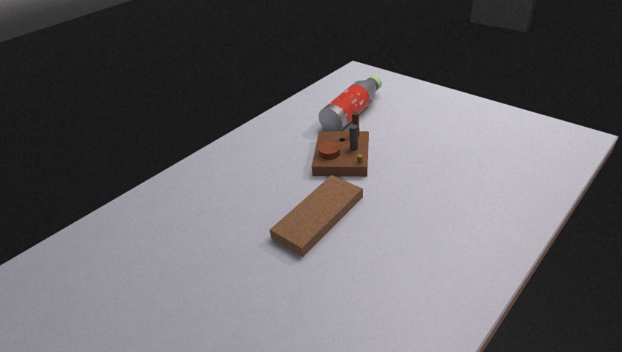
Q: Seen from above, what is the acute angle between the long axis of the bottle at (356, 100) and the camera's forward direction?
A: About 40 deg.
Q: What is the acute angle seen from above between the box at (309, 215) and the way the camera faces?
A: About 44 deg.
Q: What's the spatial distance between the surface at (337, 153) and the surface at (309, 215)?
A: About 13.4 cm.
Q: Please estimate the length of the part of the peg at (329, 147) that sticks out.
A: About 1.2 cm.
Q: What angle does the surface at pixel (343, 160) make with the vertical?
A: About 90 deg.
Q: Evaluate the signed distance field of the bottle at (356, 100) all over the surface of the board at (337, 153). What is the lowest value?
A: About 1.2 cm.
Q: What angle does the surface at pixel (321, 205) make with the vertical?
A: About 90 deg.
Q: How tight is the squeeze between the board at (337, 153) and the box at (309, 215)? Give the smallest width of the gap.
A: About 1.8 cm.
